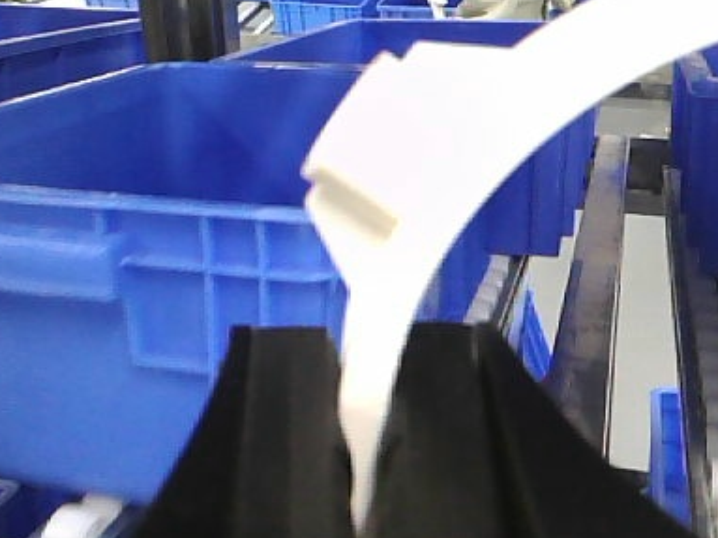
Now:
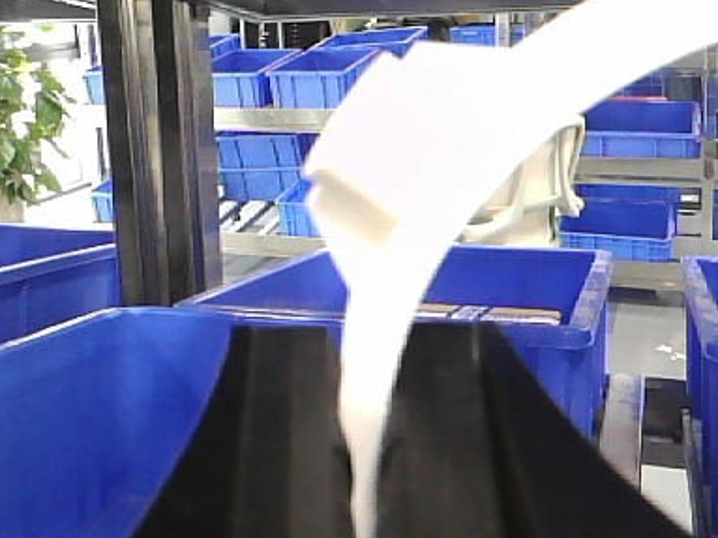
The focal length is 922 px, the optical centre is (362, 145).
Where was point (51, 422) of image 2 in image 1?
[110, 158]
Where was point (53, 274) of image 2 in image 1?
[85, 43]
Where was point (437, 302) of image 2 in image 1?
hidden
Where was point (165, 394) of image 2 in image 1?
[205, 140]
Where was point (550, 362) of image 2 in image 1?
hidden
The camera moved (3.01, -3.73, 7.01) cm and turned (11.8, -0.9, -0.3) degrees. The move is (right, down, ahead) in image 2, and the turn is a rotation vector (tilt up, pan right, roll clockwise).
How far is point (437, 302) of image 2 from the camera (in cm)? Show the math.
Match in image 1: hidden, so can't triangulate
Depth by eye: about 119.0 cm
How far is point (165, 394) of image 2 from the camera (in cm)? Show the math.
Match in image 1: (205, 140)
Lens distortion: small
Without the rotation = (205, 140) rotated by (-11.8, 0.9, 0.3) degrees = (216, 331)
Shift in y = 331 - 394 = -63 px
Pixels from centre = 331 - 145 = 186 px
Depth = (focal length * move down - pixels from centre * move ahead) / shift = (922 * (-3.73) - 186 * 7.01) / (-63) = (-3439.06 - 1303.86) / (-63) = -4742.92 / (-63) = 75.3 cm
